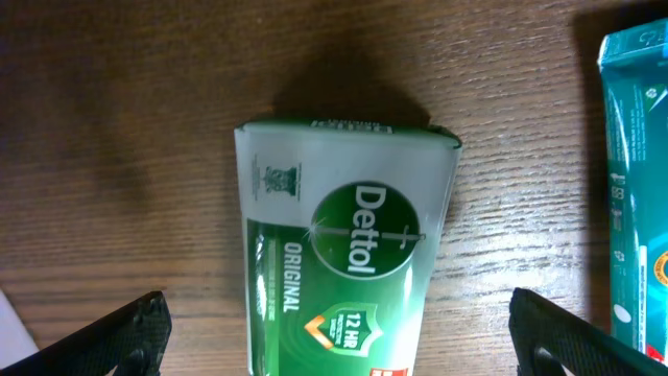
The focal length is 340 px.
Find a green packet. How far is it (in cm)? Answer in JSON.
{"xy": [347, 181], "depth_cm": 8.4}
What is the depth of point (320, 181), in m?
0.08
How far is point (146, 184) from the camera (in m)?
0.12
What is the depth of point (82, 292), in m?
0.14
